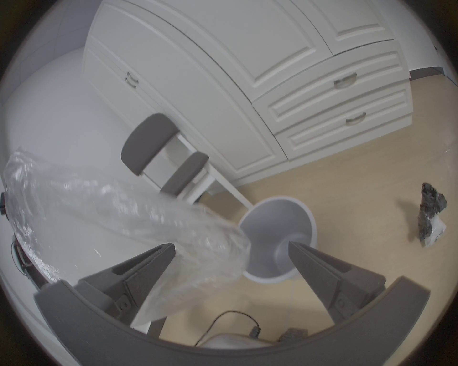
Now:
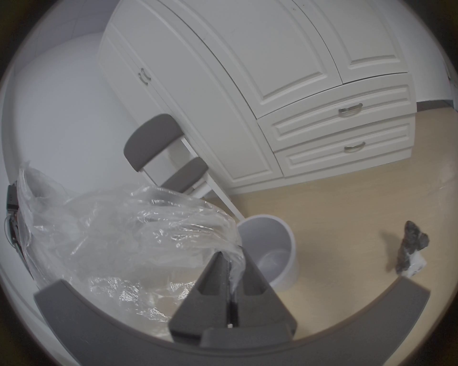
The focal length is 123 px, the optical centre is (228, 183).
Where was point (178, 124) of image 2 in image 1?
[172, 121]
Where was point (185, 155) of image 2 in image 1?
[184, 152]
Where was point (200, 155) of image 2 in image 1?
[198, 149]
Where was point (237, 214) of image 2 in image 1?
[246, 203]
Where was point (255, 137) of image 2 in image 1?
[252, 121]
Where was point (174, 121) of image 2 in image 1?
[168, 119]
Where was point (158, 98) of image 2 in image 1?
[148, 99]
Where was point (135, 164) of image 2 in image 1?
[134, 168]
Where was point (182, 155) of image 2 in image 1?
[180, 152]
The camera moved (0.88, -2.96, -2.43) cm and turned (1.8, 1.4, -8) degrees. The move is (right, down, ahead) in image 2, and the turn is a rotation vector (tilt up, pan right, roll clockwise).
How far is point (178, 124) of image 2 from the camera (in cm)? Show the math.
In image 1: (172, 121)
Lens distortion: too large to triangulate
Depth ≈ 68.6 cm
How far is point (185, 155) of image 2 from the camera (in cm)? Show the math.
In image 1: (184, 152)
Lens distortion: small
With the camera's turn undone = (184, 152) rotated by (-1.8, -1.4, 8) degrees = (185, 150)
Parallax in y = 150 - 155 = -5 px, too small to triangulate
Depth ≈ 86.1 cm
